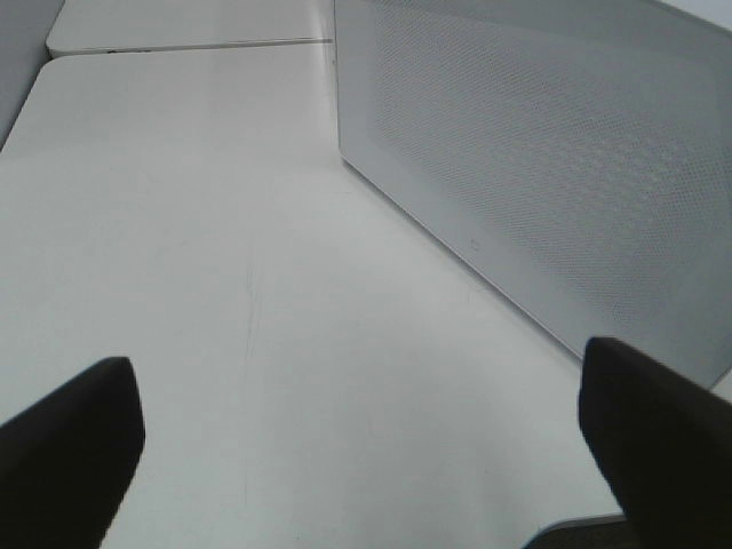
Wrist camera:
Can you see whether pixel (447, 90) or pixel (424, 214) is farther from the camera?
Pixel (424, 214)
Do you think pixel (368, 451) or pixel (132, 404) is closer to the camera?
Pixel (132, 404)
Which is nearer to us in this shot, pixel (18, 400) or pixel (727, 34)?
Pixel (727, 34)
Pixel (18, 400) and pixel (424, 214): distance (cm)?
33.8 centimeters
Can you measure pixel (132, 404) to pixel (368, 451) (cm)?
28.1 centimeters
